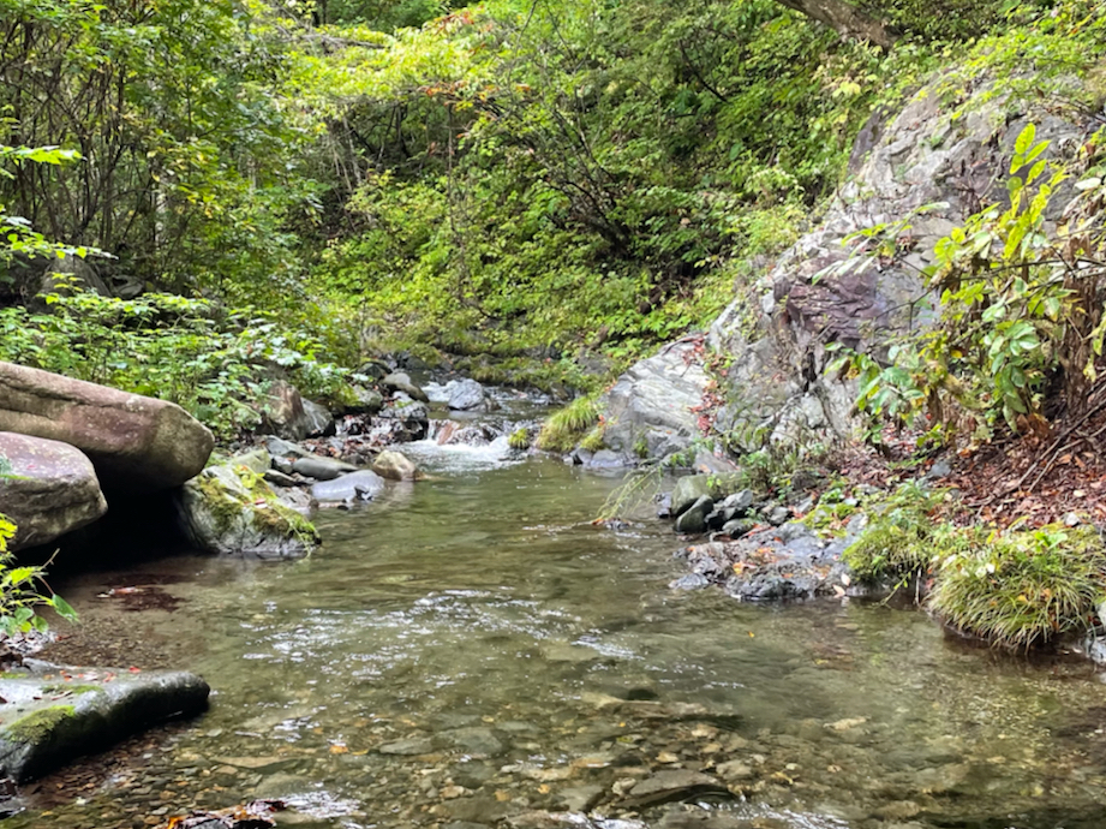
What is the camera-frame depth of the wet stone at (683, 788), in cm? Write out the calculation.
Opposite edges: (624, 798), (725, 783)
Real size parallel to the image plane ≈ 39.2 cm
Size in pixels = √((725 - 624)² + (798 - 783)²) = 102 px
Focal length ≈ 890 px
Distance = focal length · real size / size in pixels = 890 · 39.2 / 102 = 342.0 cm
